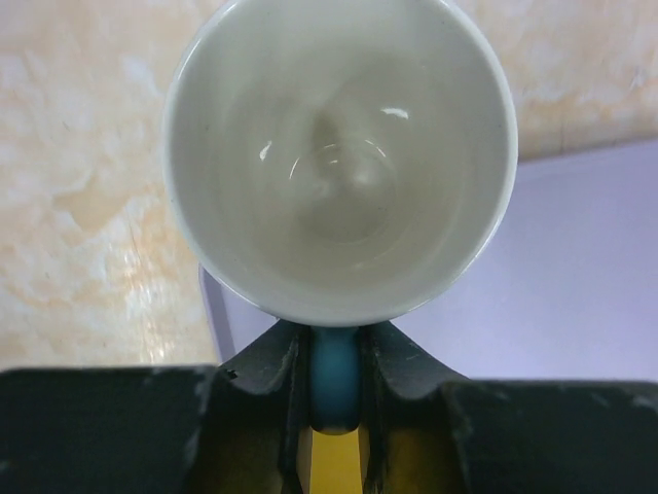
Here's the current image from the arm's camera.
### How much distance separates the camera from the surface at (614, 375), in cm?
25.2 centimeters or so.

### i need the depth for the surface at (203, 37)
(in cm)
Approximately 9.2 centimeters.

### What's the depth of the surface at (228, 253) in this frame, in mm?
Looks like 100 millimeters.

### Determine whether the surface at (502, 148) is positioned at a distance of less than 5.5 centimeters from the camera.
No.

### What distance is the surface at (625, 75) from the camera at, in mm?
Maybe 231 millimeters.

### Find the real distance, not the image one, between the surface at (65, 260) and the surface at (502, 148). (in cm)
I get 23.7 centimeters.

